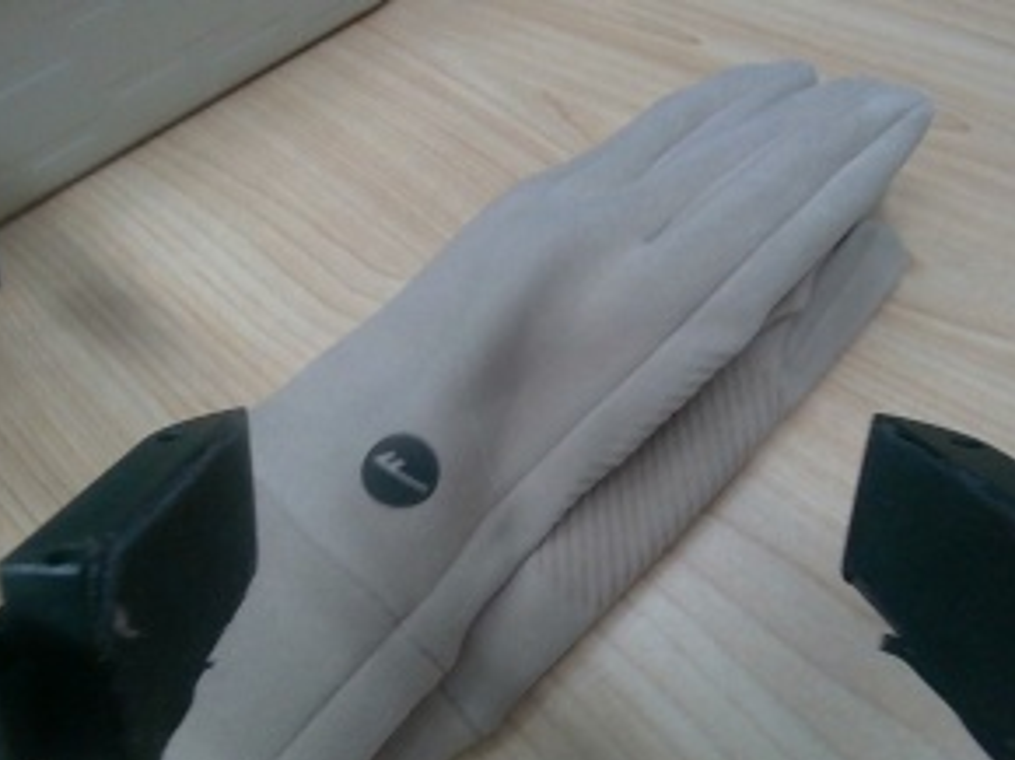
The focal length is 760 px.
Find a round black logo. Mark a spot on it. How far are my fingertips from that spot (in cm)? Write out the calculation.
Where the fingertips would meet: pixel (534, 478), depth ≈ 11.2 cm
Round black logo: pixel (400, 464), depth ≈ 14.4 cm
Forward = object depth - fingertip depth = 14.4 - 11.2 = 3.2 cm
Right of the fingertips ≈ -2.3 cm
Down from the fingertips ≈ 0.0 cm
Straight-line distance = √(forward² + right² + down²) = √(3.2² + (-2.3)² + 0.0²) = 3.9 cm
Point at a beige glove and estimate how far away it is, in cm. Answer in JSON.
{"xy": [446, 429], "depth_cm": 15.0}
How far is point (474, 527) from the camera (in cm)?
14.6
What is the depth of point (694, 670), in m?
0.151
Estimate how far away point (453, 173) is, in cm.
25.4
